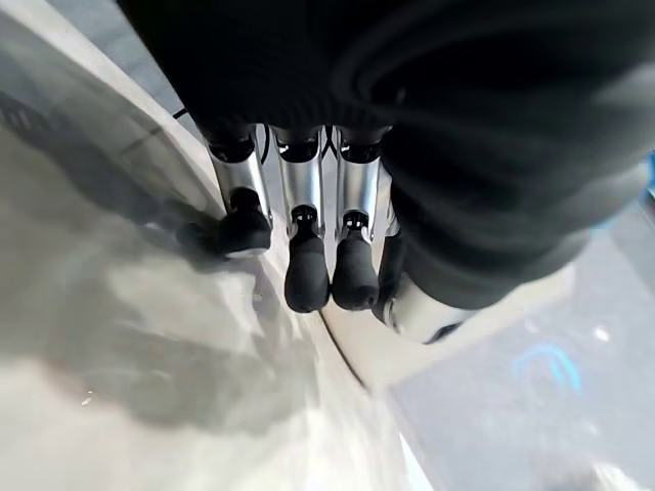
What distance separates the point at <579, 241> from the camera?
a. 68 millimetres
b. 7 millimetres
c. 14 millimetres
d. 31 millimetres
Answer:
a.
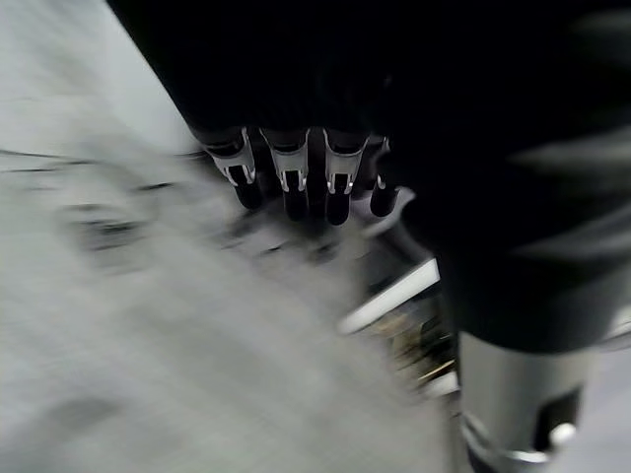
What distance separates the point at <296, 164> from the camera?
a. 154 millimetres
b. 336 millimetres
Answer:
a.
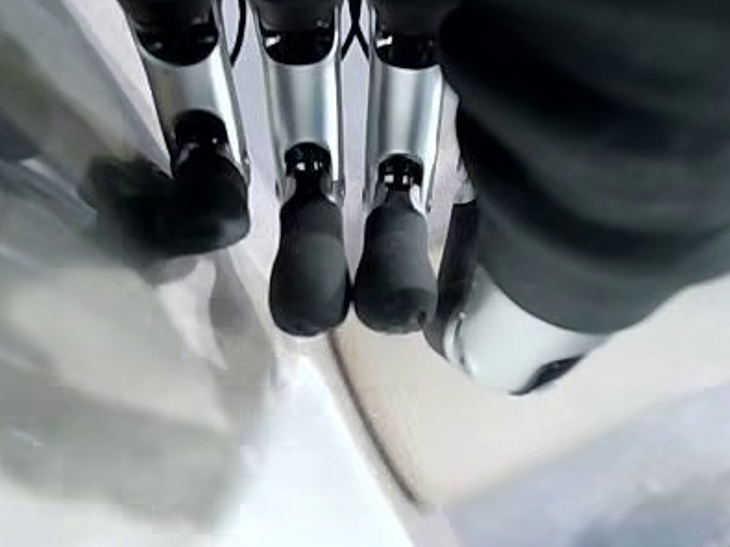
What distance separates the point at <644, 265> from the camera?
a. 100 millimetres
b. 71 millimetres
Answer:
b.
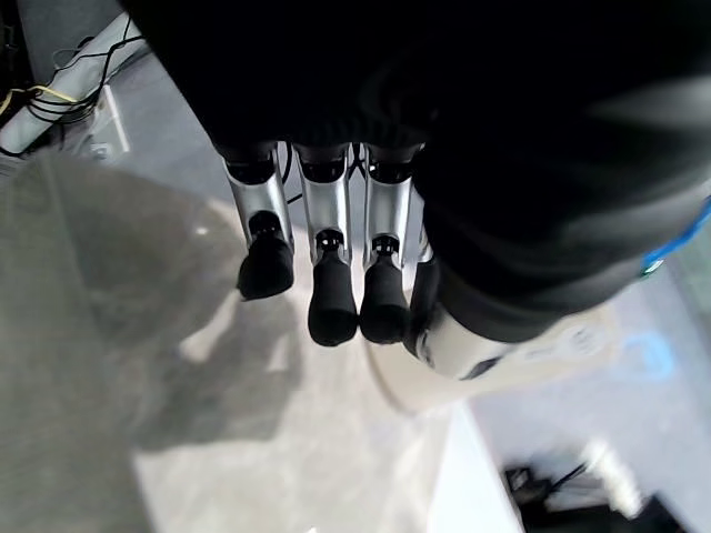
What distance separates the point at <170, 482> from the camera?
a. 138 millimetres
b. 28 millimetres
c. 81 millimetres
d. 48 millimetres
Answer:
a.
